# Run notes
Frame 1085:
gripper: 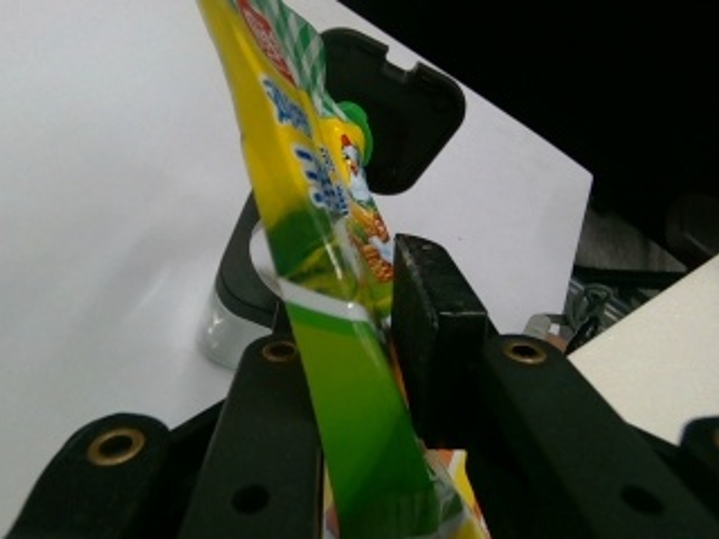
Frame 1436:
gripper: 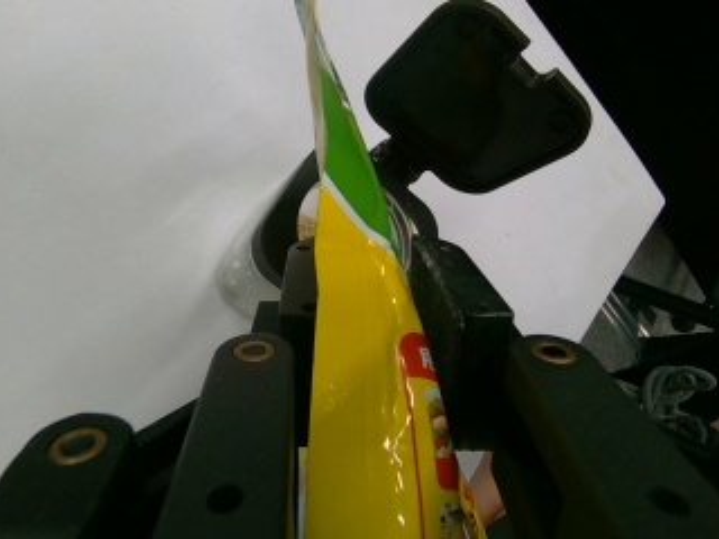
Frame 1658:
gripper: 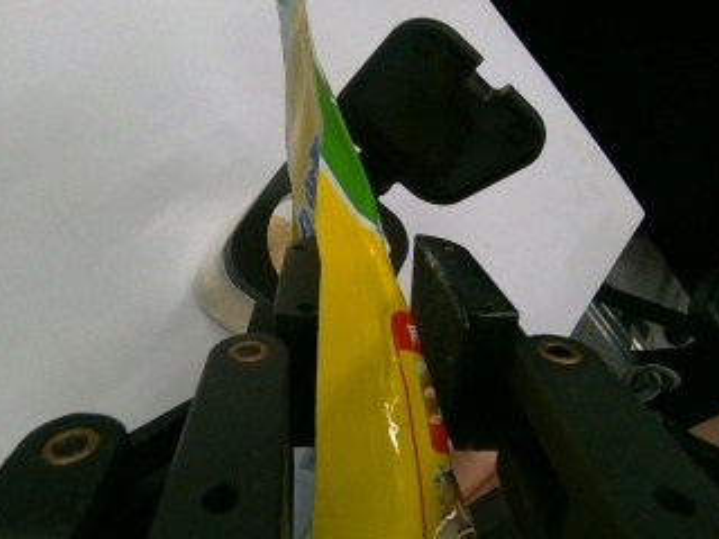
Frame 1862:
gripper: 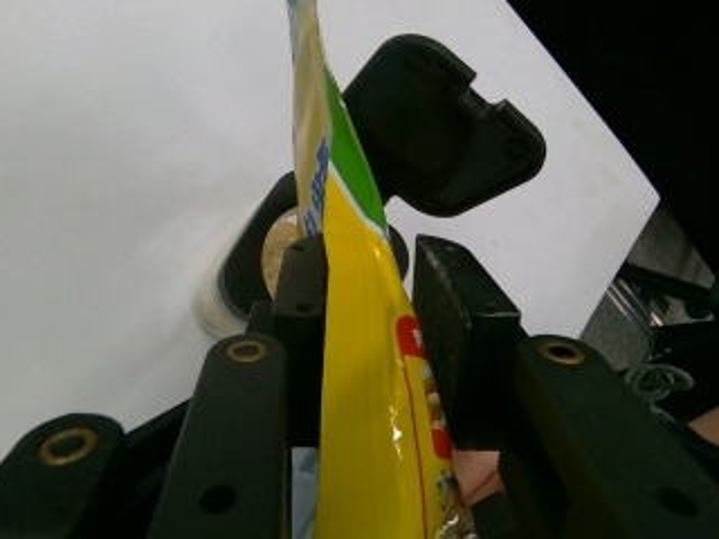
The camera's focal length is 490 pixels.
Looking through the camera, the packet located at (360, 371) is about 7.6 cm away.
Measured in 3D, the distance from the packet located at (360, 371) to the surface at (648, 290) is 161.7 cm.
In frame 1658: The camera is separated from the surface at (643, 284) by 150.2 cm.
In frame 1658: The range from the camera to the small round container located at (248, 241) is 20.3 cm.
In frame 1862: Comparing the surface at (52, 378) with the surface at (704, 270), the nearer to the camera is the surface at (52, 378).
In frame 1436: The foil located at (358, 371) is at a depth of 7.8 cm.
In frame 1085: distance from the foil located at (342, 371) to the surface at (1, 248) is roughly 26.6 cm
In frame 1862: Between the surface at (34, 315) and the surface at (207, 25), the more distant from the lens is the surface at (207, 25).
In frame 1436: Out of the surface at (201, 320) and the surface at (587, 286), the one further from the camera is the surface at (587, 286).
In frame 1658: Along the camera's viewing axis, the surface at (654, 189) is 115.7 cm out.
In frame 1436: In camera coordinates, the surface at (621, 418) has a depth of 6.3 cm.
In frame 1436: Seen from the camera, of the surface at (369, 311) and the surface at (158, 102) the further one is the surface at (158, 102).
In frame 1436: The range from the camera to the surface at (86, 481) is 5.1 cm.
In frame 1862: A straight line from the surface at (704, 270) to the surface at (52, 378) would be 166.0 cm long.
